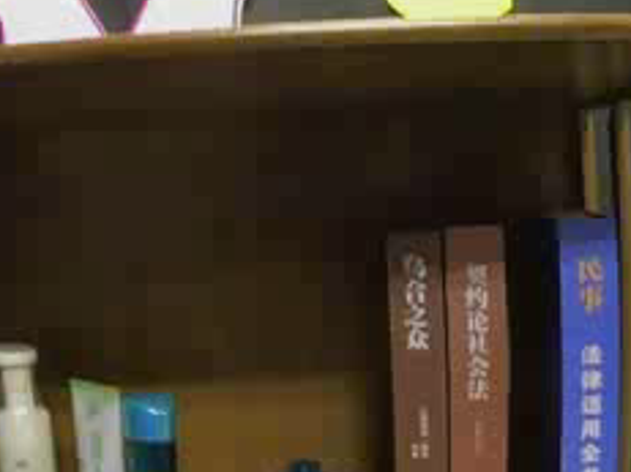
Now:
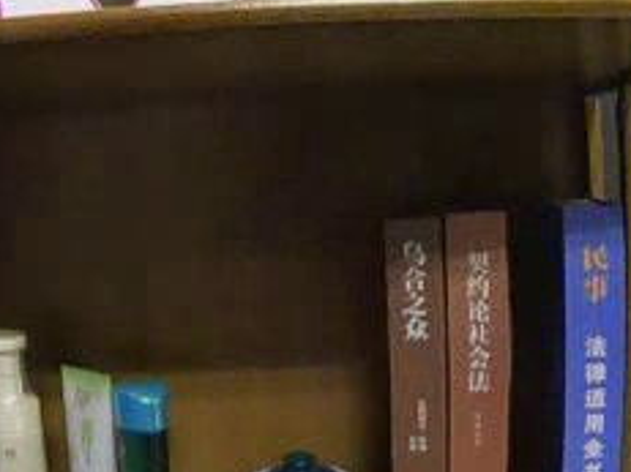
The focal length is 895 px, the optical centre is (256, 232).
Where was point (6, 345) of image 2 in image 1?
[17, 359]
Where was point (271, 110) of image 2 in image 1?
[272, 128]
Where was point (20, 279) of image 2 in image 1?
[29, 295]
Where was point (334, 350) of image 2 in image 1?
[336, 361]
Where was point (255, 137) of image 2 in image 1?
[257, 155]
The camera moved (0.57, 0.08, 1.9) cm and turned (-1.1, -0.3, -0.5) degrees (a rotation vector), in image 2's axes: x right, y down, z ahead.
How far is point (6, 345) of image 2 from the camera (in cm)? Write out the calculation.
In image 1: (17, 359)
Lens distortion: too large to triangulate
Depth by eye ≈ 62.4 cm
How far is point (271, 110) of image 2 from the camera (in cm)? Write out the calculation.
In image 1: (272, 128)
Lens distortion: too large to triangulate
Depth by eye ≈ 72.8 cm
